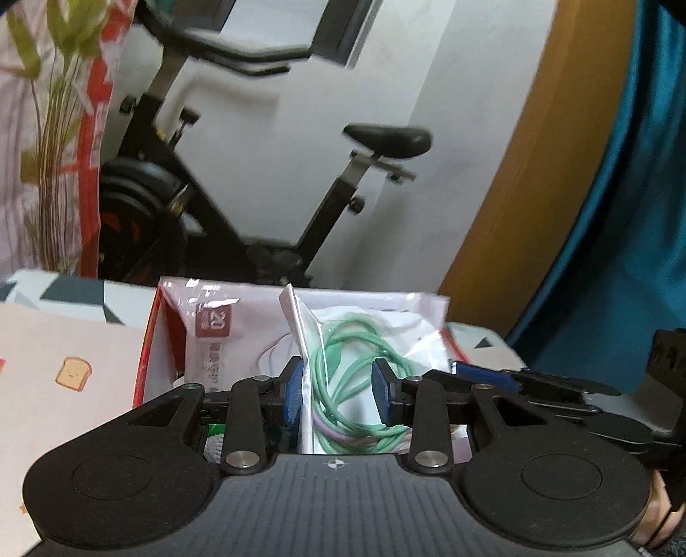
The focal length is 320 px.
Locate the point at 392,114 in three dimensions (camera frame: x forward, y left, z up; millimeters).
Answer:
(1014, -197, 622)

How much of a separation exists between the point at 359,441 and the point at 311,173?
1029 mm

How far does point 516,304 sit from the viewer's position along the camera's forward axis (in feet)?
2.69

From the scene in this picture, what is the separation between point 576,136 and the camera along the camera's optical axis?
550mm

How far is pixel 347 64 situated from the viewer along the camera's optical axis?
0.91m

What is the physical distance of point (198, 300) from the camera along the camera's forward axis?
0.779ft

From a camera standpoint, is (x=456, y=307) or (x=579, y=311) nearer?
(x=579, y=311)

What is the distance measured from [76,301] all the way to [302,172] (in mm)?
861

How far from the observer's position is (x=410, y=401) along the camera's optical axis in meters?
0.10

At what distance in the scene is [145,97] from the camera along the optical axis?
56.5cm

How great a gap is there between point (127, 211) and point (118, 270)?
7.06 inches

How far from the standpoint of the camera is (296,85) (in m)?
0.89

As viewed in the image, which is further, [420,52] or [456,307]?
[420,52]

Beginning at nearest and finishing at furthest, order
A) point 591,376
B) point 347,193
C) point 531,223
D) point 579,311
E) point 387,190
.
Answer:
point 591,376, point 579,311, point 531,223, point 347,193, point 387,190

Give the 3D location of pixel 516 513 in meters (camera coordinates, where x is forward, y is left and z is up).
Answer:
(0.038, -0.030, -0.038)

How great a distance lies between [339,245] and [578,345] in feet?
3.09

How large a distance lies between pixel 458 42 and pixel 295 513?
1203mm

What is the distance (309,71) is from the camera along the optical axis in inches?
34.35

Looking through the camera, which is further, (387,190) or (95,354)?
(387,190)

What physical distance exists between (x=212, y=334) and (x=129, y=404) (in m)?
0.13

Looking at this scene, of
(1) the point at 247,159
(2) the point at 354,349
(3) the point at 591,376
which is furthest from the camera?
(1) the point at 247,159

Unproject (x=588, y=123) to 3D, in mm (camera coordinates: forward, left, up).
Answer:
(532, -622, 411)

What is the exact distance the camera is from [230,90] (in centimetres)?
84.0
